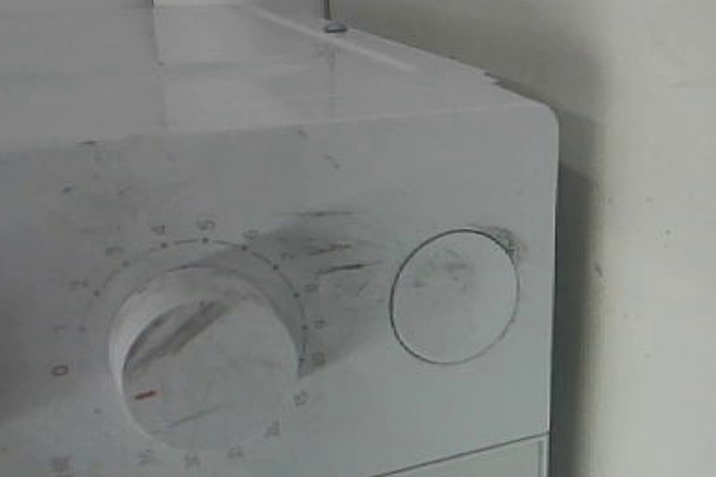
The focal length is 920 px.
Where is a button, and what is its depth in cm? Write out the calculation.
Position in the image: (454, 296)
Edge pixels: (456, 230), (456, 363)
Size in pixels = 363 - 230 = 133 px
True size: about 3.5 cm
Distance from the camera = focal length * true size / size in pixels = 920 * 3.5 / 133 = 24.2 cm
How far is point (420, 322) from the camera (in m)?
0.23
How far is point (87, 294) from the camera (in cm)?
19.5
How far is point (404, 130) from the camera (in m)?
0.21
